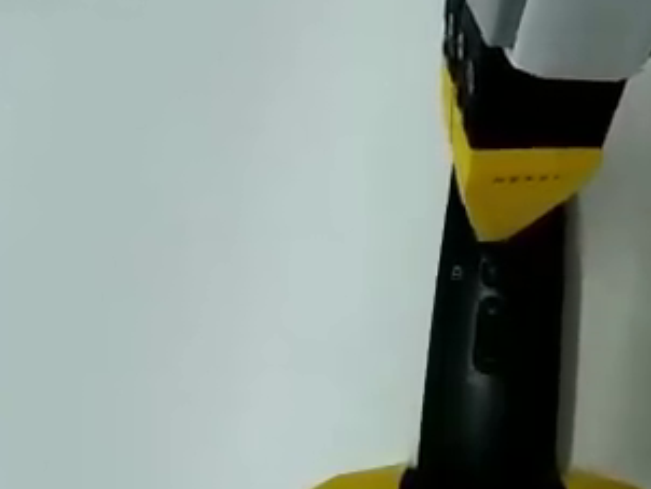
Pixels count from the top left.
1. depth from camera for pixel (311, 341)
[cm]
15.1 centimeters.
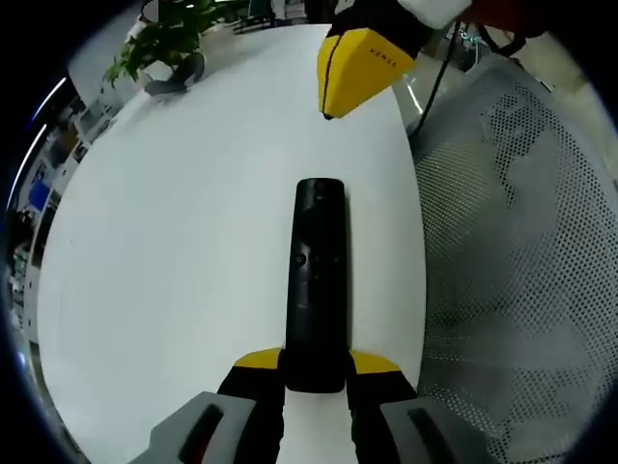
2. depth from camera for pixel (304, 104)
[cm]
21.7 centimeters.
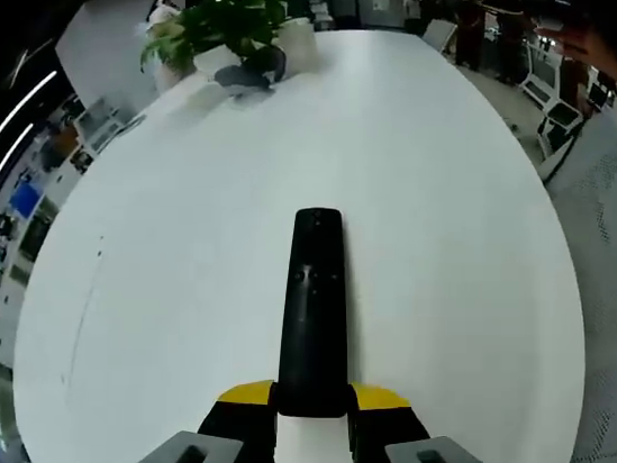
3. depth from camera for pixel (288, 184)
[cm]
23.7 centimeters.
